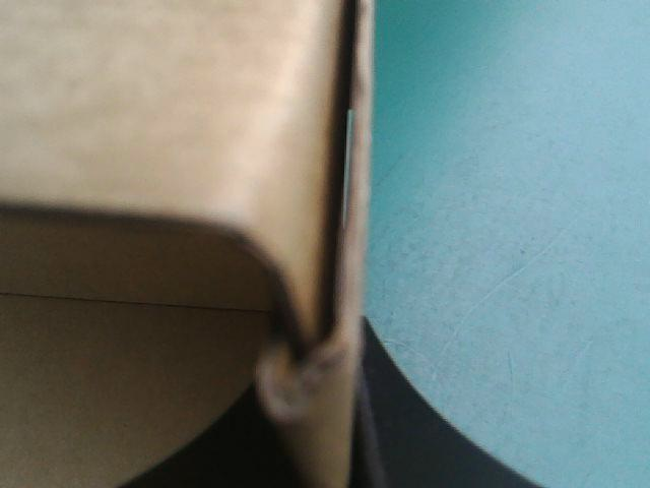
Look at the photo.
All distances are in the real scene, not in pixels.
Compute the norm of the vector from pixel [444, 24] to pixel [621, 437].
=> 24.9 cm
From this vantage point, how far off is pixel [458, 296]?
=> 23.6 cm
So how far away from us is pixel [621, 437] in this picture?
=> 20.2 cm
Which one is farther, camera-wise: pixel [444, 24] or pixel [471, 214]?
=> pixel [444, 24]
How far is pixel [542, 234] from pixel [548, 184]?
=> 3.0 cm
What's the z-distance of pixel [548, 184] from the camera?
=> 26.3 cm
